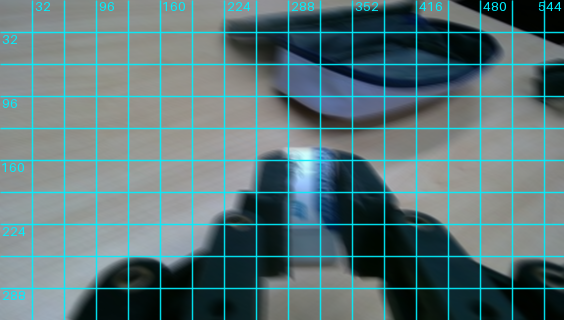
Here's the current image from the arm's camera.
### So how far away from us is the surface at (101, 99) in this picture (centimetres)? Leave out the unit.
22.2

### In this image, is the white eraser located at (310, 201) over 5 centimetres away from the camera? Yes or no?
yes

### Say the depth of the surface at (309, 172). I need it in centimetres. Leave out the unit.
11.3

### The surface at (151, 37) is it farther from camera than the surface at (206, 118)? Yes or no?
yes

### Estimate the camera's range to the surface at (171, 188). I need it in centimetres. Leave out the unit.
17.3

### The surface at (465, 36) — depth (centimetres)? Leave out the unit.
30.1

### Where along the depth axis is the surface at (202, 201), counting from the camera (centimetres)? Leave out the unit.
16.9

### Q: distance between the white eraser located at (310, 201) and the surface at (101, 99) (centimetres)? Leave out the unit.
20.1

